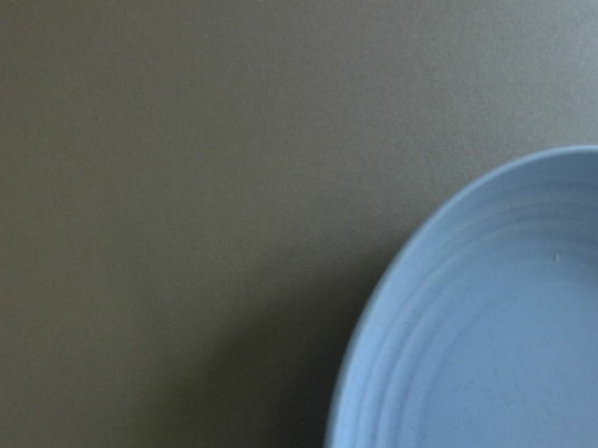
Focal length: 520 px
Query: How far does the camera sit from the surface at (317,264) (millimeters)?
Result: 176 mm.
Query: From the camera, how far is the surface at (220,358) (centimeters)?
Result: 16.3 cm.
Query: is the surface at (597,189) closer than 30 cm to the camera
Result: Yes.
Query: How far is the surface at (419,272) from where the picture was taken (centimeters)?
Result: 17.0 cm.
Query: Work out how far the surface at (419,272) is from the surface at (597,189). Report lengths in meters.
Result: 0.072 m.
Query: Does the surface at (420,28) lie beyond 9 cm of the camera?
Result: Yes.
